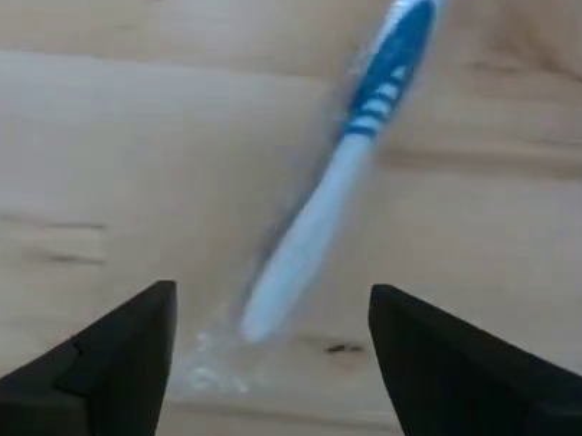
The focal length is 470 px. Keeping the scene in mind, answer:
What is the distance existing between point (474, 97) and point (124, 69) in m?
0.09

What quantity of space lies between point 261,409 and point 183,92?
0.313ft

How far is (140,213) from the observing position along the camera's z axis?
12.4 centimetres

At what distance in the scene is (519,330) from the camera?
14.1cm

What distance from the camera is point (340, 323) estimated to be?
5.36 inches

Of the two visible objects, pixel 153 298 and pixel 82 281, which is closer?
pixel 153 298

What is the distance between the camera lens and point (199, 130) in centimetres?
12.1

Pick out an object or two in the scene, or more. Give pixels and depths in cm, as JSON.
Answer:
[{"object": "loose toothbrush", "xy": [345, 177], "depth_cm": 12.3}]

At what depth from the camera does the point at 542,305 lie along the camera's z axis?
0.459ft

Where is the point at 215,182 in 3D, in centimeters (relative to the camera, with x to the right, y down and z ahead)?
(-2.1, -1.0, 12.4)

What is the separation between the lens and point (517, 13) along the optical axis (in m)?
0.12

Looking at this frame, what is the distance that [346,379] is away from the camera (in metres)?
0.14

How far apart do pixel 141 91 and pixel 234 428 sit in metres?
0.10

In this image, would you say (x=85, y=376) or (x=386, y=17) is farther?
(x=386, y=17)

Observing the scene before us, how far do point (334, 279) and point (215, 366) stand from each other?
0.144ft

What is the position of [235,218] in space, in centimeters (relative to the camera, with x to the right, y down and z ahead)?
(-1.6, 0.0, 12.7)

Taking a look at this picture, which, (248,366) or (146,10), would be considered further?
(248,366)

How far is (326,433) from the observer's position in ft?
0.47
